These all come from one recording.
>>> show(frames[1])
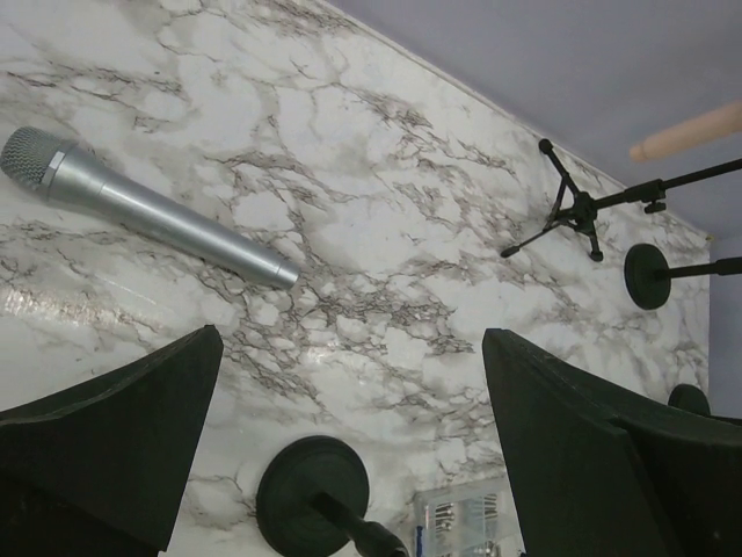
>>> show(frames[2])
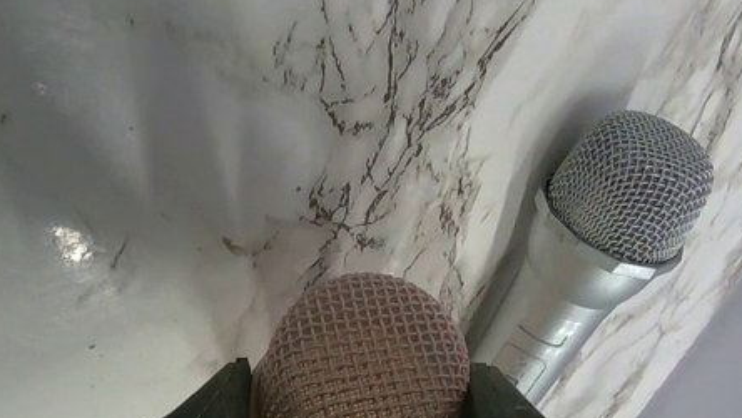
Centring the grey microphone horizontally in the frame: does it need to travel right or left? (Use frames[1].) Right.
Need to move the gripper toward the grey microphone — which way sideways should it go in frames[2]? Right.
